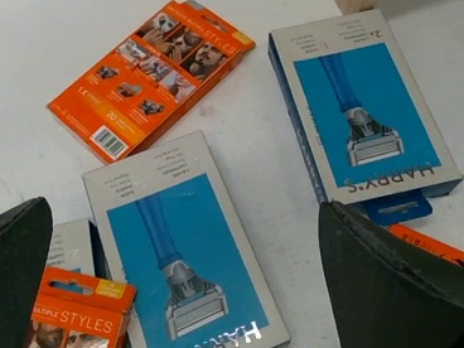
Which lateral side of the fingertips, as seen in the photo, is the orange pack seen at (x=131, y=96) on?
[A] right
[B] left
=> [B] left
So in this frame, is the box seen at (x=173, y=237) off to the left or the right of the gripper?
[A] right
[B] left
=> [B] left
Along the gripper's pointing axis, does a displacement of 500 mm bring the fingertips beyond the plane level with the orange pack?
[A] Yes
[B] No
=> [A] Yes
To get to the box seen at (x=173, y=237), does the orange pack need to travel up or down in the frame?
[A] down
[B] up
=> [A] down
